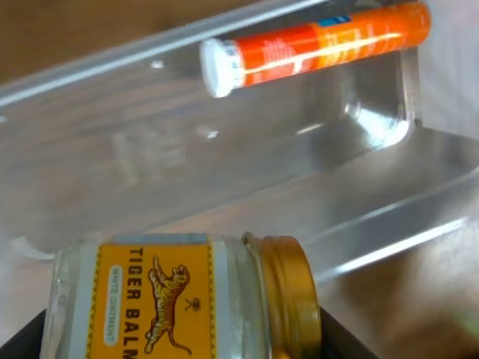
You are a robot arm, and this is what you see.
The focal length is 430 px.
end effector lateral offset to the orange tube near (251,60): 4 centimeters right
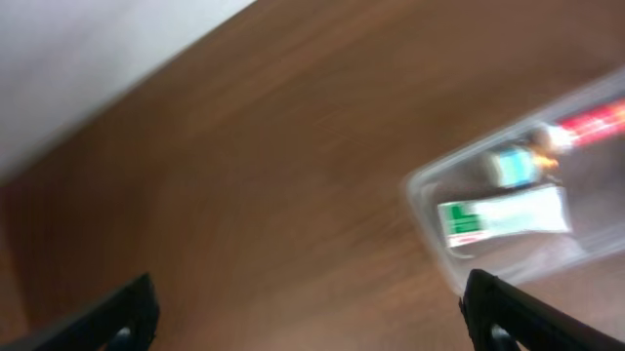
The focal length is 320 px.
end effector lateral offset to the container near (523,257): 25 centimeters right
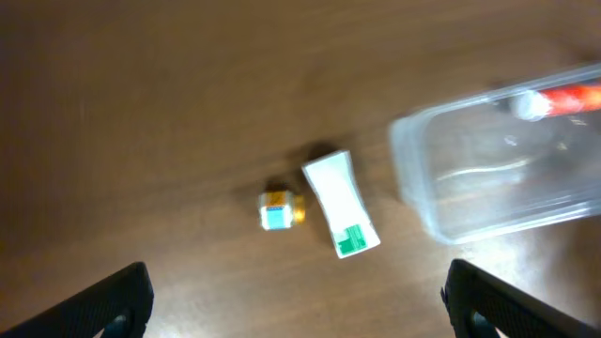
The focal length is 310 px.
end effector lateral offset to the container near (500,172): 25 centimeters right
